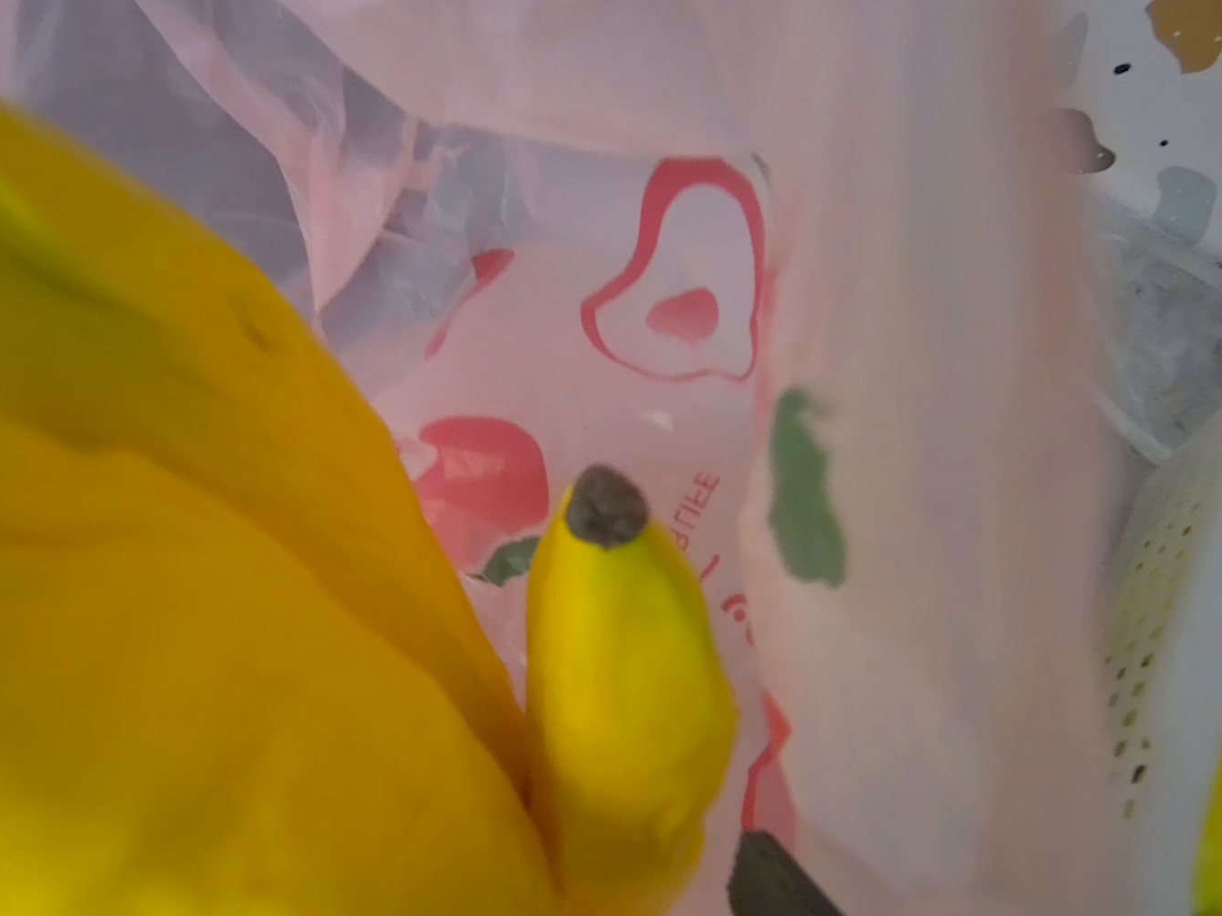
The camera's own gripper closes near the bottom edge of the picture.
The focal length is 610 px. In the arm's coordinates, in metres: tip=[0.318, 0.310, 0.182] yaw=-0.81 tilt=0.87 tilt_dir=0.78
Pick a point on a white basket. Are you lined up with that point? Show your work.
White basket: at (1178, 630)
Spot straight below the gripper: (546, 828)
Gap right in the picture: about 0.173 m
Gap up in the picture: about 0.050 m
Picture right, in the arm's axes = (cos(yaw), sin(yaw)) = (cos(-0.81), sin(-0.81)) = (0.689, -0.724)
Picture up, in the arm's axes = (-sin(yaw), cos(yaw)) = (0.724, 0.689)
Move = gap right * picture right + gap up * picture up = 0.173 * (0.689, -0.724) + 0.050 * (0.724, 0.689) = (0.155, -0.091) m
Target = tip + move = (0.318, 0.310) + (0.155, -0.091) = (0.473, 0.219) m
Length of the move = sqrt(0.155^2 + (-0.091)^2) = 0.180 m
Lined up (within 0.02 m)? 0.180 >= 0.02, so no
